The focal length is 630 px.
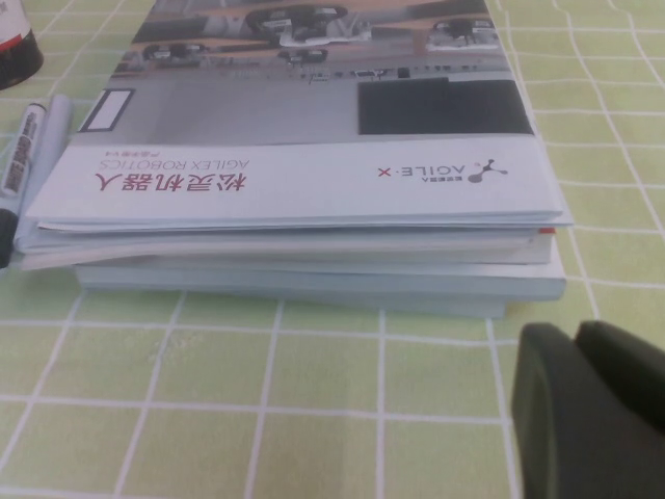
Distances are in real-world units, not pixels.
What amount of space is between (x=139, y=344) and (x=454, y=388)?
0.455 feet

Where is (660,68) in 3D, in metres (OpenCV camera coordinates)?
(0.240, -0.135, 0.451)

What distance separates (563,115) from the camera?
1.340ft

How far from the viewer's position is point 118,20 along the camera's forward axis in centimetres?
54.3

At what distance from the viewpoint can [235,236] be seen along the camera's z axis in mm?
254

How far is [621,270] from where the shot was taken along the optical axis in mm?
306

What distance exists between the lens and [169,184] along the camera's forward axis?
0.267 meters

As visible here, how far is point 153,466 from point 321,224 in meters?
0.112

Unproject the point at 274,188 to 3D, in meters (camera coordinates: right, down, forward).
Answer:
(-0.021, -0.028, 0.263)

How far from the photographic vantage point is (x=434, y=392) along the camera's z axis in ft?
0.845

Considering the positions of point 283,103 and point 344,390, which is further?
point 283,103

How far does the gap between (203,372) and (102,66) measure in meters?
0.311

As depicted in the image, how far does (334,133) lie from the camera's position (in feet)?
0.950

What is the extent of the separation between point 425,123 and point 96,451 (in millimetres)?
198

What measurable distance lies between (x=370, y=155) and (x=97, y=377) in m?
0.152

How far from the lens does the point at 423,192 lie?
0.255 m

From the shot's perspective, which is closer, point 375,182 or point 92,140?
point 375,182

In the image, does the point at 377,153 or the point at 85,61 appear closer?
the point at 377,153

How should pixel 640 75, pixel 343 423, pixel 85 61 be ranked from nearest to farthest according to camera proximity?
pixel 343 423
pixel 640 75
pixel 85 61

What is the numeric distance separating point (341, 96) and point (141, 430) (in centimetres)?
18.1

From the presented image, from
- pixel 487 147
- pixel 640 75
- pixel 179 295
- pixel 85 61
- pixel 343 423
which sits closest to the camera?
pixel 343 423

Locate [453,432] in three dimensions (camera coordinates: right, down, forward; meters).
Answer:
(0.050, 0.068, 0.244)

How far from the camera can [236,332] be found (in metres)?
0.284
